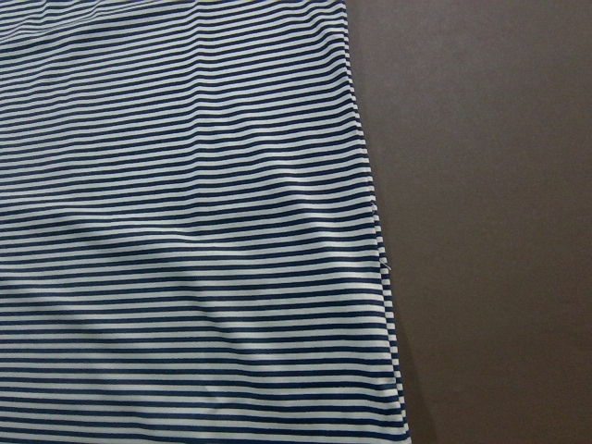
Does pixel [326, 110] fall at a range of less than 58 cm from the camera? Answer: yes
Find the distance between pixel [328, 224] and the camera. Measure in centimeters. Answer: 26.1 cm
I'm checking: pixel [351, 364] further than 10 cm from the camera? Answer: yes
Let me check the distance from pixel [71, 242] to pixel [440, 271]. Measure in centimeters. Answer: 24.4 cm
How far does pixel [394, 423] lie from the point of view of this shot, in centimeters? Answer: 21.9 cm
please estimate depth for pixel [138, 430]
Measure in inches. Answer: 10.1 in
